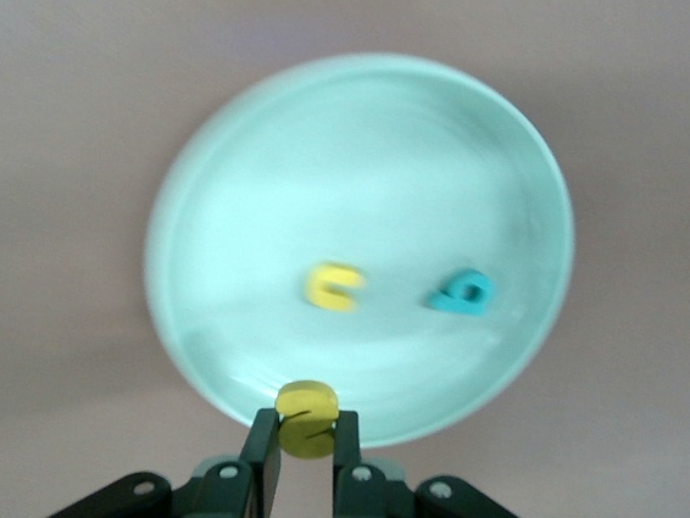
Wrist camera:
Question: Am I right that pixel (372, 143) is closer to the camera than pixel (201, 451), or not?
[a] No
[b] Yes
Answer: b

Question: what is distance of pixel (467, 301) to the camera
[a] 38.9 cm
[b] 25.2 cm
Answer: b

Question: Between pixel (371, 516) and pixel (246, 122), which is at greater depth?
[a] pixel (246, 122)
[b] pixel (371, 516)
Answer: a

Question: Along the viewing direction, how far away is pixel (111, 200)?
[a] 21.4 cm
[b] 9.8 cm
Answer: a

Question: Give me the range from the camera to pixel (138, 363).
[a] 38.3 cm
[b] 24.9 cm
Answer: b

